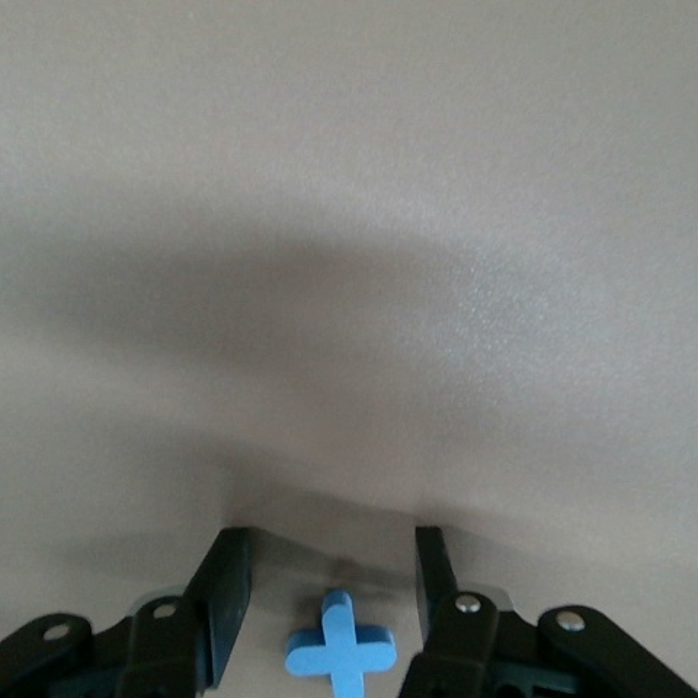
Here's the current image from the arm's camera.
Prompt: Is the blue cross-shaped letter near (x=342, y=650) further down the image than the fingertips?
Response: yes

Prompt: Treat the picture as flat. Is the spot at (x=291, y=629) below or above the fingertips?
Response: below

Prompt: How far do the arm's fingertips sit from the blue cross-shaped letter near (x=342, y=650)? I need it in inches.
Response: 1.0 in

